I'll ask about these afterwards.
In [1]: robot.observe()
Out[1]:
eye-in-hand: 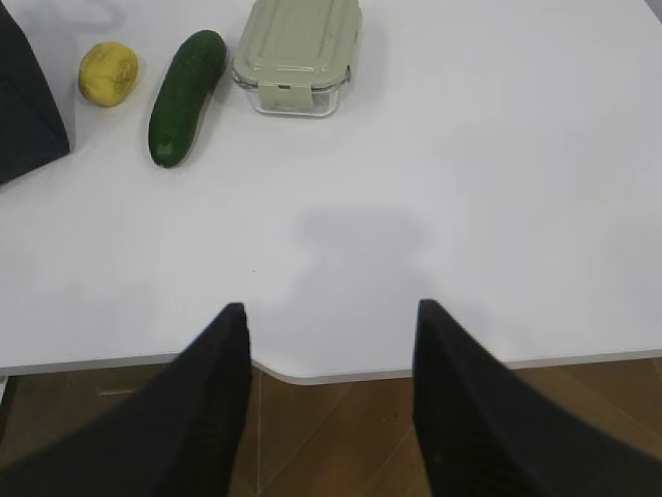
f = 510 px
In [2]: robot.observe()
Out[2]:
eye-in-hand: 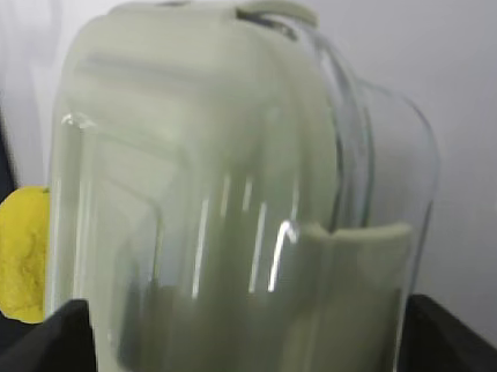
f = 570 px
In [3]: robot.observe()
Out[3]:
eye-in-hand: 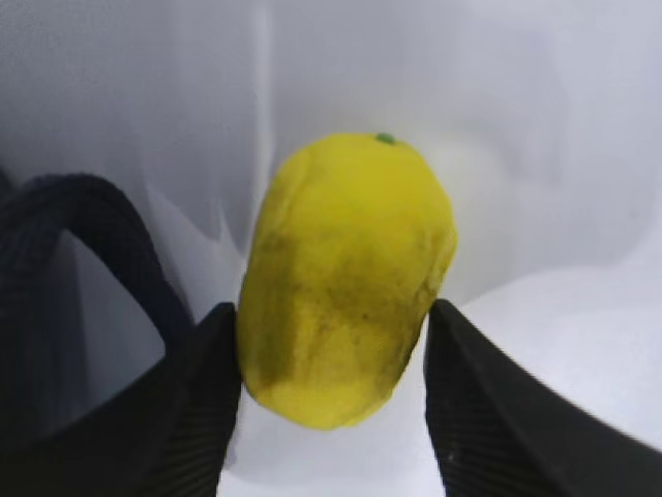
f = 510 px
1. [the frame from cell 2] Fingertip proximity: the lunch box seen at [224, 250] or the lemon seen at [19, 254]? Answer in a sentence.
The lunch box is nearest.
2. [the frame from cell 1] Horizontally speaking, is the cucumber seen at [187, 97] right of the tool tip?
No
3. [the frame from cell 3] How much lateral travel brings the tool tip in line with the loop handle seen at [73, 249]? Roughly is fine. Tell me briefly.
About 3 inches to the left.
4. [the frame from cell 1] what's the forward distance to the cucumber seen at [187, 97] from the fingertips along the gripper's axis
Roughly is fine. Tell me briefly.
Around 14 inches forward.
